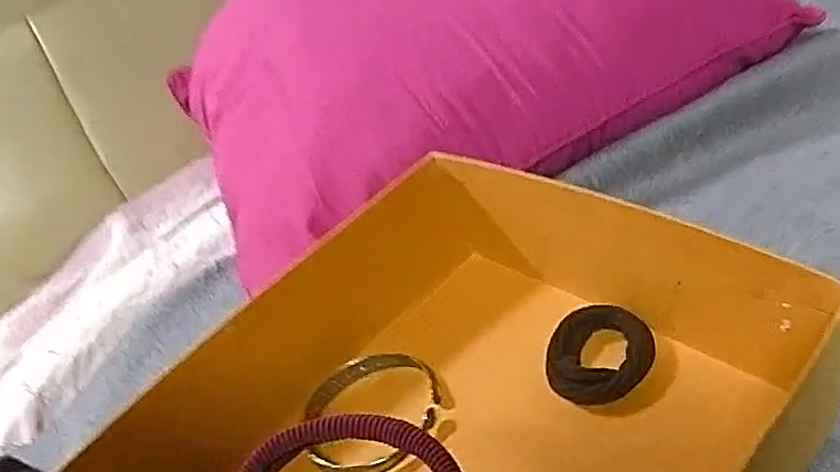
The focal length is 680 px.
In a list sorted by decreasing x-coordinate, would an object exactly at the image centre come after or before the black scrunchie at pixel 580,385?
after
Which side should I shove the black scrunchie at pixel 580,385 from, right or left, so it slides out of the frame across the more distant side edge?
right
